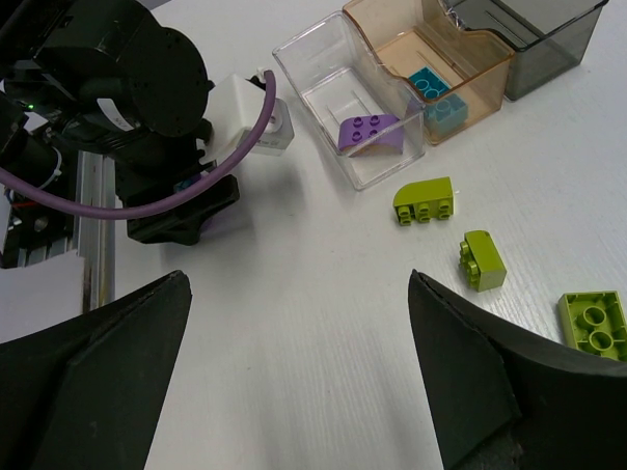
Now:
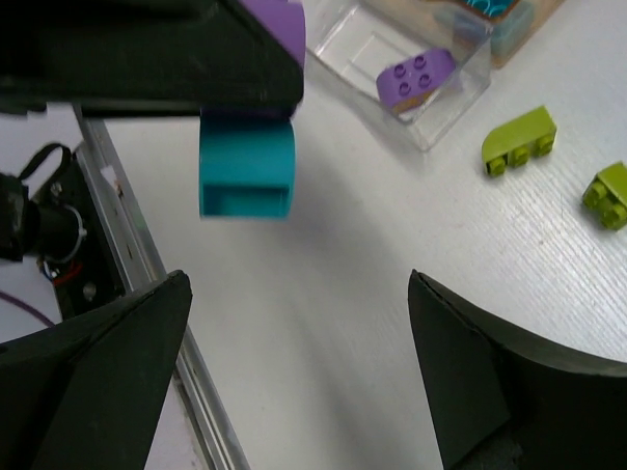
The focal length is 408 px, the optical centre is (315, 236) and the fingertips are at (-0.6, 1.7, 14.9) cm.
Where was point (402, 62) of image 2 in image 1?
[361, 116]
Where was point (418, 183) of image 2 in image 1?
[345, 214]
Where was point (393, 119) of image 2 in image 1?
[342, 157]
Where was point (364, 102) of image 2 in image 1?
[325, 137]
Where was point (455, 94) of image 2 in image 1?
[395, 155]
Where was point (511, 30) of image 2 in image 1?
[447, 117]
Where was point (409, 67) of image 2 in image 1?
[366, 122]
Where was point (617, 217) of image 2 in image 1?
[471, 272]
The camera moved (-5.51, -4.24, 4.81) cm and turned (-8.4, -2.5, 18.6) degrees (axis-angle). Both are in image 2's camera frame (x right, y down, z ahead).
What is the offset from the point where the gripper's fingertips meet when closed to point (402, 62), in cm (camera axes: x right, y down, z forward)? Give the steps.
Same point in image 1: (361, 116)
Lens distortion: small
With the camera's turn undone = (361, 116) rotated by (8.4, 2.5, -18.6) degrees = (329, 36)
Disparity in x = 329 − 402 = -73 px
Pixels from centre = 329 − 315 = 14 px
Depth = (focal length × move right − pixels from centre × move ahead) / disparity = (408 × (-5.51) − 14 × 4.81) / (-73) = (-2248.08 − 67.34) / (-73) = -2315.42 / (-73) = 31.7 cm
Right of the camera = (x − centre x) × depth / focal length = (402 − 315) × 31.7 / 408 = 6.8 cm
Down from the camera = (y − centre y) × depth / focal length = (62 − 236) × 31.7 / 408 = -13.5 cm
Offset = (right, down, depth) − fingertips = (6.8, -13.5, 31.7) − (-0.6, 1.7, 14.9) = (7.4, -15.2, 16.8) cm
Would the fingertips close on that exact spot? no
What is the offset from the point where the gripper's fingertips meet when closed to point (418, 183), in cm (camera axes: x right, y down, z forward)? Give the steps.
Same point in image 1: (345, 214)
Lens distortion: small
With the camera's turn undone = (345, 214) rotated by (8.4, 2.5, -18.6) degrees = (345, 142)
Disparity in x = 345 − 418 = -73 px
Pixels from centre = 345 − 315 = 30 px
Depth = (focal length × move right − pixels from centre × move ahead) / disparity = (408 × (-5.51) − 30 × 4.81) / (-73) = (-2248.08 − 144.3) / (-73) = -2392.38 / (-73) = 32.8 cm
Right of the camera = (x − centre x) × depth / focal length = (418 − 315) × 32.8 / 408 = 8.3 cm
Down from the camera = (y − centre y) × depth / focal length = (183 − 236) × 32.8 / 408 = -4.3 cm
Offset = (right, down, depth) − fingertips = (8.3, -4.3, 32.8) − (-0.6, 1.7, 14.9) = (8.9, -6.0, 17.9) cm
Would the fingertips close on that exact spot? no
